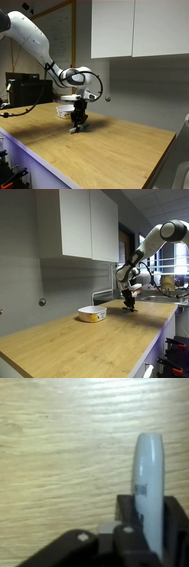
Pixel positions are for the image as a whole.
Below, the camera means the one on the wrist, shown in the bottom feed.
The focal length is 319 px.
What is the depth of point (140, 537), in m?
0.127
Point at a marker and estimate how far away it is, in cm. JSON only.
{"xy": [149, 469], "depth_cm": 15.8}
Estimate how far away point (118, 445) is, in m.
0.179
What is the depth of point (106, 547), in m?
0.126
